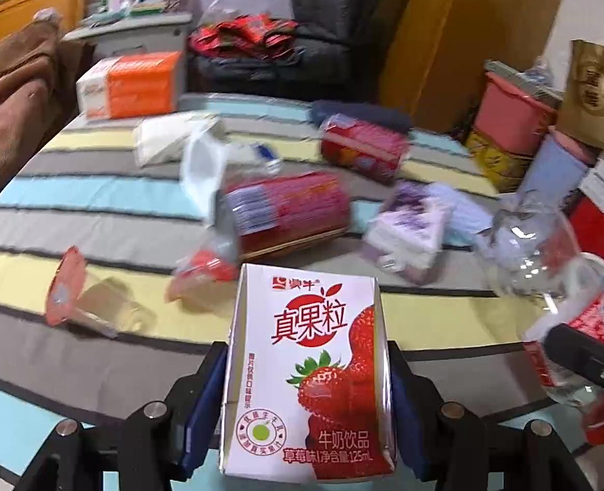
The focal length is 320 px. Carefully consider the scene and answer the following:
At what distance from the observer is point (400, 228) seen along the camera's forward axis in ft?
0.67

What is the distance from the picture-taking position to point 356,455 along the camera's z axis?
73mm

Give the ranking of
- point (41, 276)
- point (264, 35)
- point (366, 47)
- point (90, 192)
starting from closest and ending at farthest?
1. point (41, 276)
2. point (90, 192)
3. point (264, 35)
4. point (366, 47)

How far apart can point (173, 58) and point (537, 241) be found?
1.347ft

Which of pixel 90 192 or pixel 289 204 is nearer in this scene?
pixel 289 204

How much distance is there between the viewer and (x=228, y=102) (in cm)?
39.6

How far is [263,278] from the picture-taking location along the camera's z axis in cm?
10.4

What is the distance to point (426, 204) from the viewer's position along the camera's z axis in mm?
230

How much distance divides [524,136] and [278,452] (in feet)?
3.38

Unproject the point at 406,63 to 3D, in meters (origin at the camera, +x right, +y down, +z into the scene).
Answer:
(0.303, -0.537, 0.787)

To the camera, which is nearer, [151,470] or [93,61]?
[151,470]

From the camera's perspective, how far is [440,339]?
18.7 centimetres

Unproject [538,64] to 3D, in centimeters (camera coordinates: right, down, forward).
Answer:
(80.7, -64.5, 73.3)

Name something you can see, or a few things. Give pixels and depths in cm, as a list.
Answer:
- striped bed cover (48, 375): 12.2 cm
- strawberry milk carton (307, 375): 8.6 cm
- orange box (132, 83): 30.0 cm
- purple carton (404, 231): 20.2 cm

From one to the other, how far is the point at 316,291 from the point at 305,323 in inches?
0.47

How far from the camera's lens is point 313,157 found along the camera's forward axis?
319 millimetres

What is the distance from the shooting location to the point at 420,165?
14.13 inches

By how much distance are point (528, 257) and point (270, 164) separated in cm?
18.0
